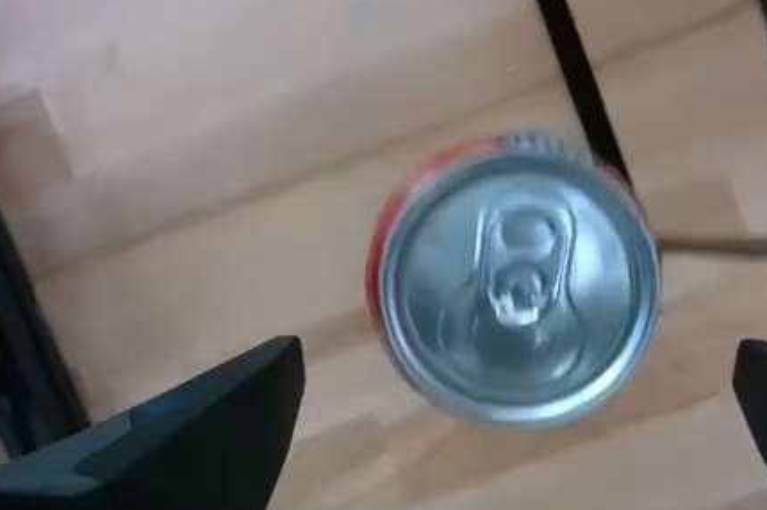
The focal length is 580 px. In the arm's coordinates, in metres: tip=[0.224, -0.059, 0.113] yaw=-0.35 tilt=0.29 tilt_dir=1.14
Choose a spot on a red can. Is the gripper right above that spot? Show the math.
Red can: at (514, 300)
Going straight down, the gripper lands at: (520, 360)
Error right in the image ≈ -0.002 m
Error up in the image ≈ 0.011 m
Image right, in the arm's axes = (cos(yaw), sin(yaw)) = (cos(-0.35), sin(-0.35)) = (0.939, -0.343)
Image up, in the arm's axes = (-sin(yaw), cos(yaw)) = (0.343, 0.939)
Move = error right × image right + error up × image up = -0.002 × (0.939, -0.343) + 0.011 × (0.343, 0.939) = (0.002, 0.011) m
Target = tip + move = (0.224, -0.059) + (0.002, 0.011) = (0.226, -0.048) m
Length of the move = √(0.002² + 0.011²) = 0.011 m
Lined up (within 0.02 m)? 0.011 < 0.02, so yes
